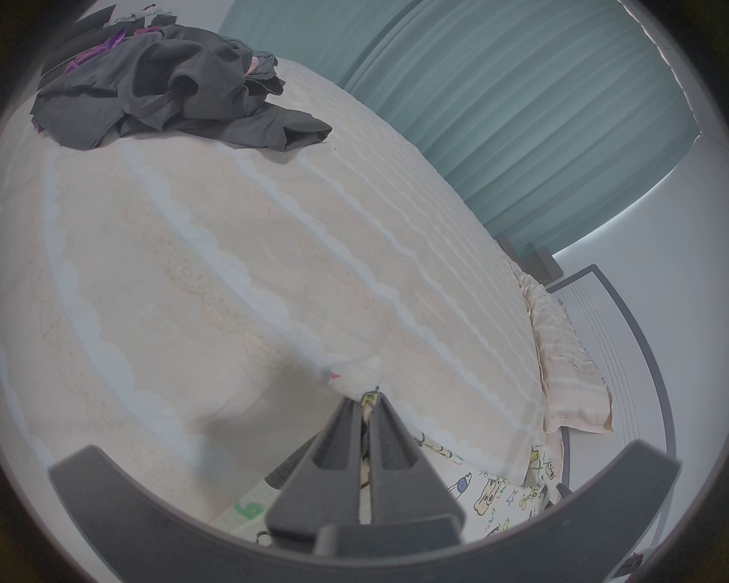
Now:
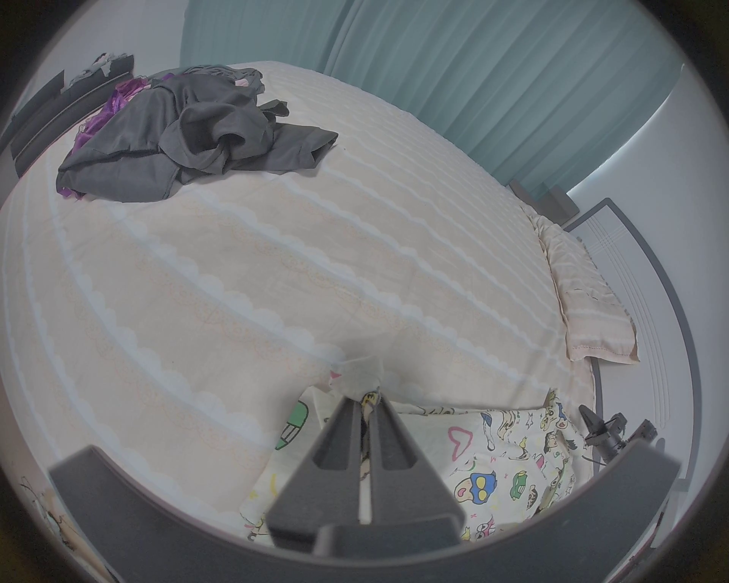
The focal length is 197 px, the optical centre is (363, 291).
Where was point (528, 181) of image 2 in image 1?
[515, 239]
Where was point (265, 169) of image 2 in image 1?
[221, 139]
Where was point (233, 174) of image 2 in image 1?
[178, 135]
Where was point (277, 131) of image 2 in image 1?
[262, 108]
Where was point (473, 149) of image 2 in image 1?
[470, 197]
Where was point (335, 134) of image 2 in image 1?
[327, 127]
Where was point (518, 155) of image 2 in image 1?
[511, 211]
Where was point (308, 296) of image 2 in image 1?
[188, 341]
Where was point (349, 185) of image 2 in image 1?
[325, 185]
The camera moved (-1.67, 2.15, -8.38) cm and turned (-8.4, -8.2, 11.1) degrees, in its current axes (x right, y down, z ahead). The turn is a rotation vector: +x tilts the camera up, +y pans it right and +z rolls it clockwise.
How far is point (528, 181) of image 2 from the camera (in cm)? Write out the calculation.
Same point in image 1: (515, 239)
Lens distortion: too large to triangulate
Depth: about 102.0 cm
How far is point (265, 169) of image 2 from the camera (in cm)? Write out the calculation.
Same point in image 1: (221, 139)
Lens distortion: too large to triangulate
Depth: about 21.1 cm
